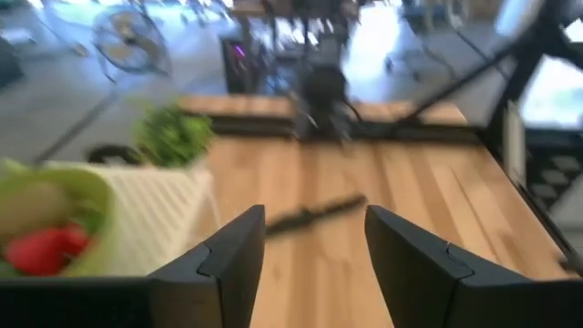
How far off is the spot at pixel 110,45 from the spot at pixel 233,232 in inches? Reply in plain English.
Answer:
A straight line from the spot at pixel 233,232 to the spot at pixel 110,45 would be 127 inches long.
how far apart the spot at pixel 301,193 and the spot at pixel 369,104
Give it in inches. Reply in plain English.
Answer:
Between the spot at pixel 301,193 and the spot at pixel 369,104, the distance is 15 inches.
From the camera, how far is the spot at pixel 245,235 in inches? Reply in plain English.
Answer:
The depth of the spot at pixel 245,235 is 3 inches.
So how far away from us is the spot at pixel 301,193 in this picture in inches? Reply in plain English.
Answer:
From the viewpoint of this photo, the spot at pixel 301,193 is 21 inches away.
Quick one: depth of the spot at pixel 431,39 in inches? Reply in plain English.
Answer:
The estimated depth of the spot at pixel 431,39 from the camera is 134 inches.
